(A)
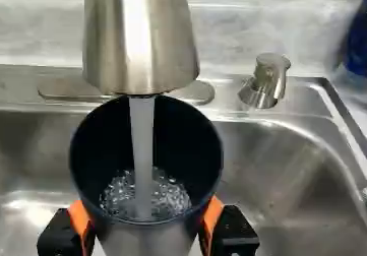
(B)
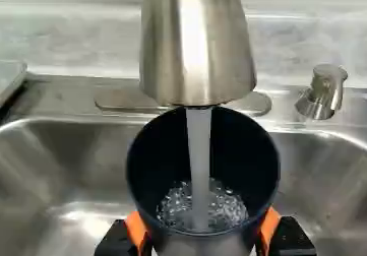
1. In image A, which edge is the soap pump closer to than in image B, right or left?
left
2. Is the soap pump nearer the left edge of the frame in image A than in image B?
yes
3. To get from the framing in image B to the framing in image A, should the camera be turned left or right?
right
